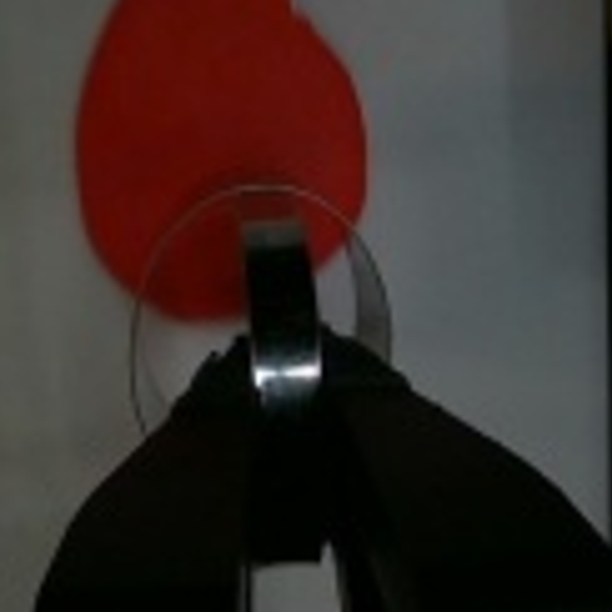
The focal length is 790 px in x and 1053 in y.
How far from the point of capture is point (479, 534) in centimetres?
8.1

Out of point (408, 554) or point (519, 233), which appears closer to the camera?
point (408, 554)

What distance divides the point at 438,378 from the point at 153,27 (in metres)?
0.119

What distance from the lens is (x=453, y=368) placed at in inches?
9.96

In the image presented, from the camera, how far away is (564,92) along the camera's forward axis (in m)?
0.243

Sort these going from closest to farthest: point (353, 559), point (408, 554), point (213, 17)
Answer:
point (408, 554)
point (353, 559)
point (213, 17)

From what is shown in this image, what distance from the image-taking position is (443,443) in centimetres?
9.9

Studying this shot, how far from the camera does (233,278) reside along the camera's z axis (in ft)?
0.777

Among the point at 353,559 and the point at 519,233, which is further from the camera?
the point at 519,233

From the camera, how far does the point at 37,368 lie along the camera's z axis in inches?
9.15

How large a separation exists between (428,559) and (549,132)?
7.36 inches

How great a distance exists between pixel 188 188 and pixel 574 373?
0.430 ft

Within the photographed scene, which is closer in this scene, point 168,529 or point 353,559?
point 168,529

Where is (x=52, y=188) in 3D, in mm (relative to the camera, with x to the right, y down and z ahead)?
(-74, -26, 224)

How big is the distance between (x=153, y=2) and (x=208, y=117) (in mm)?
29

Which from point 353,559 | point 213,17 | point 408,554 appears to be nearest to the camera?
point 408,554

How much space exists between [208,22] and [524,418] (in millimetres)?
137

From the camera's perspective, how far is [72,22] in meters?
0.218

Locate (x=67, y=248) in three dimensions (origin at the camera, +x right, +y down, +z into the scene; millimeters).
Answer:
(-71, -13, 228)

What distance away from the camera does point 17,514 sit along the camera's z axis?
0.239m

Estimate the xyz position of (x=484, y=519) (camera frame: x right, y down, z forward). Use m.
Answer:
(0.018, 0.016, 0.084)

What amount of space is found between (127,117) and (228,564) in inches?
6.48

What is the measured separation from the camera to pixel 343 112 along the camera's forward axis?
0.234m
